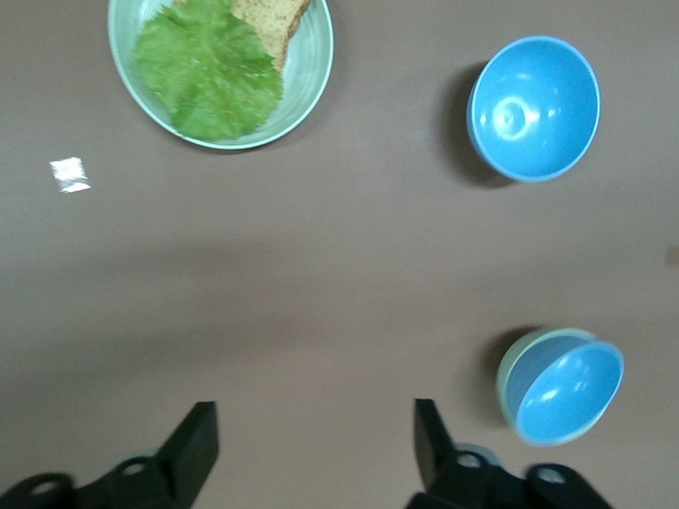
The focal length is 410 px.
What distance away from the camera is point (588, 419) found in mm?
457

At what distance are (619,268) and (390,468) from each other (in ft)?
1.21

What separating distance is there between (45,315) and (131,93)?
0.792 feet

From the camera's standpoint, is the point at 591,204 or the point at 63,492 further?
the point at 591,204

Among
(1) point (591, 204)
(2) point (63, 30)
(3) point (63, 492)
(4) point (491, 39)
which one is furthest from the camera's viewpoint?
(1) point (591, 204)

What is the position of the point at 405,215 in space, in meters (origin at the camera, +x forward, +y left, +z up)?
(0.450, -0.069, 0.047)

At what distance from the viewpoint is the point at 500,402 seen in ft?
1.54

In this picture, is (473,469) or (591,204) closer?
(473,469)

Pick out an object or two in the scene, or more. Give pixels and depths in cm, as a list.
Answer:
- green bowl [515,362]: 45.1 cm

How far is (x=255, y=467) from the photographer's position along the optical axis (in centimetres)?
47.8

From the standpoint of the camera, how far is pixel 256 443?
0.47 m

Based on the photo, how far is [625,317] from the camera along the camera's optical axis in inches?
20.02

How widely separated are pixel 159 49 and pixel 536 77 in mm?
364

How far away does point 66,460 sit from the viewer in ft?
1.47

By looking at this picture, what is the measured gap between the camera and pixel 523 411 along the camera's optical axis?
17.35 inches

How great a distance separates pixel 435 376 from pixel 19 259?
1.515ft

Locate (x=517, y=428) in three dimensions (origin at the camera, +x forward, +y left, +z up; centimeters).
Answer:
(43.6, -18.6, -18.2)

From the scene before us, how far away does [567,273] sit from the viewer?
48.8 centimetres
